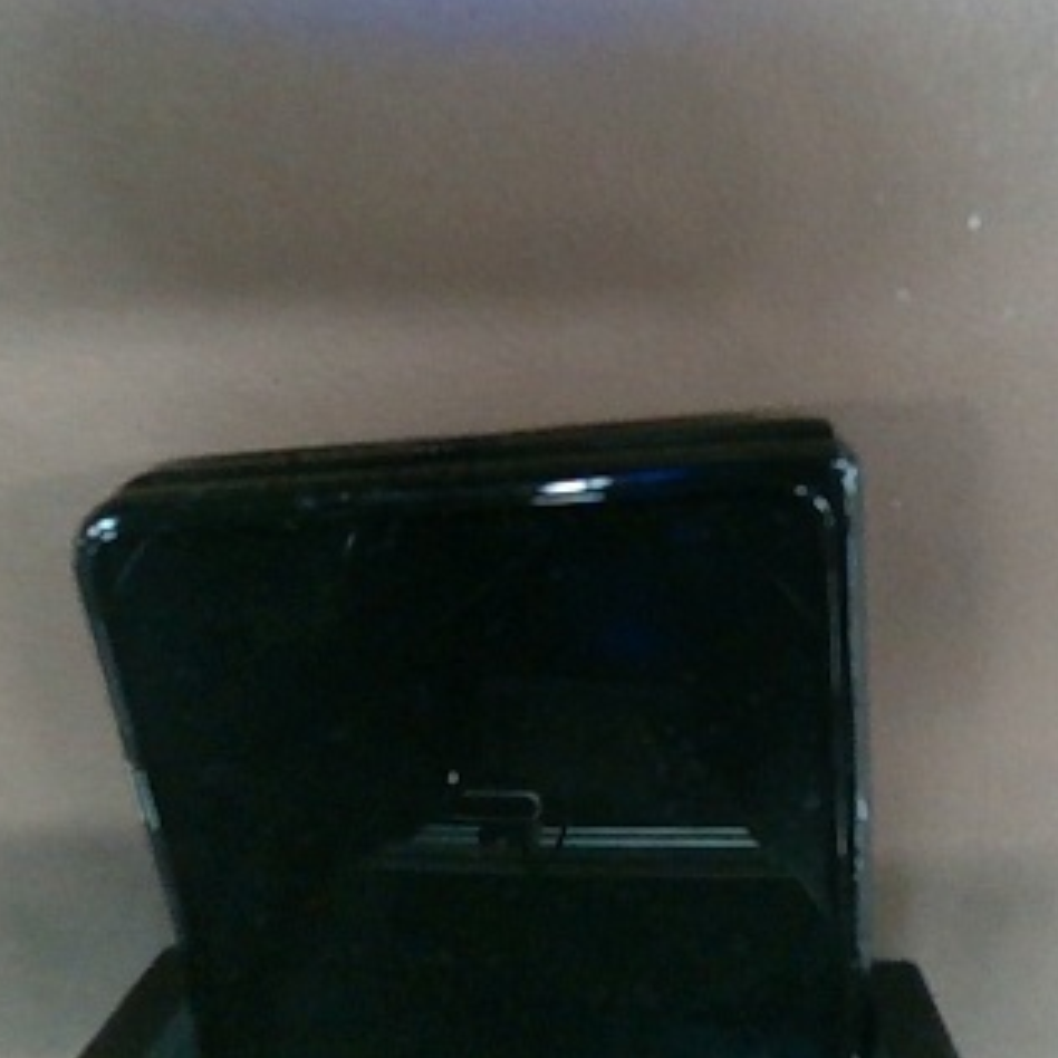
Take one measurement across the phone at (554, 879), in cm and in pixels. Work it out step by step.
Real size ~ 7.0 cm
Endpoints: (172, 896), (862, 866)
Apparent size = sqrt((862 - 172)**2 + (896 - 866)**2) = 691 px
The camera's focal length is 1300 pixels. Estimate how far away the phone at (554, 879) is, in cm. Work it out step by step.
Distance = focal length * real size / apparent size = 1300 * 7.0 / 691 = 13.2 cm
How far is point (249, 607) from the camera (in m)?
0.122
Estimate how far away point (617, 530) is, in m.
0.117
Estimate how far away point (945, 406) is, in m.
0.123
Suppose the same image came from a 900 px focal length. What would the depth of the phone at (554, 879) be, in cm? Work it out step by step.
Distance = focal length * real size / apparent size = 900 * 7.0 / 691 = 9.1 cm
